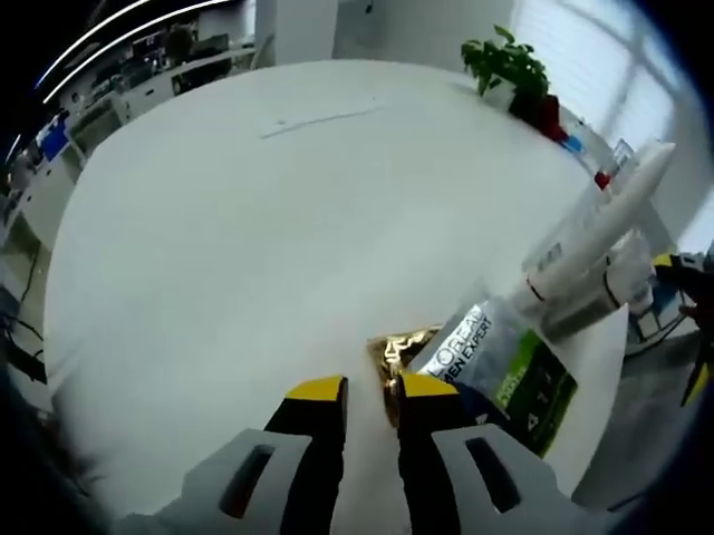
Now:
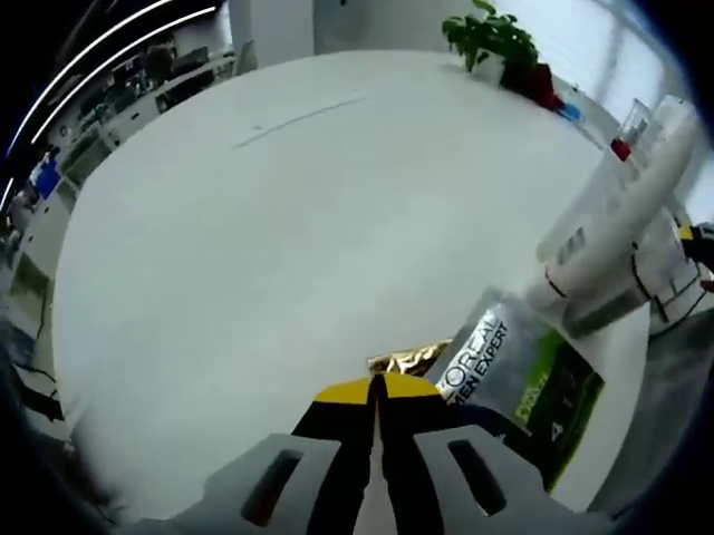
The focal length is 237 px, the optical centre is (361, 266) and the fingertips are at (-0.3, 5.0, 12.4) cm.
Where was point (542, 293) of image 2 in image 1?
[524, 296]
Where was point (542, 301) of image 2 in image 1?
[524, 303]
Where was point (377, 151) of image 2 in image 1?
[389, 160]
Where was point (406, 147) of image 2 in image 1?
[416, 161]
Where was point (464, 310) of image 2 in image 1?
[455, 301]
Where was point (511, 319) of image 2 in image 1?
[495, 316]
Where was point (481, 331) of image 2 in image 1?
[468, 322]
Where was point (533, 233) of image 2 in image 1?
[521, 247]
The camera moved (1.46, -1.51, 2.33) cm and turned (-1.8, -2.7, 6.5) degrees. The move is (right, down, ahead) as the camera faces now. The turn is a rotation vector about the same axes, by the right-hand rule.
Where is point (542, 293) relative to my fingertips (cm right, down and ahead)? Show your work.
Same point in image 1: (524, 296)
Lens distortion: too large to triangulate
Depth by eye ≈ 13.2 cm
Right of the camera ≈ 12.9 cm
Down from the camera ≈ 2.0 cm
Offset = (right, down, depth) - fingertips = (12.9, 2.0, 13.2) - (-0.3, 5.0, 12.4) = (13.2, -3.0, 0.8) cm
Between the fingers? no
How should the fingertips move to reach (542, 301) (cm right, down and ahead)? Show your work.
Same point in image 1: (524, 303)
Lens distortion: too large to triangulate
Depth by eye ≈ 13.4 cm
Right of the camera ≈ 13.2 cm
Down from the camera ≈ 2.6 cm
Offset = (right, down, depth) - fingertips = (13.2, 2.6, 13.4) - (-0.3, 5.0, 12.4) = (13.5, -2.4, 1.0) cm
Between the fingers? no
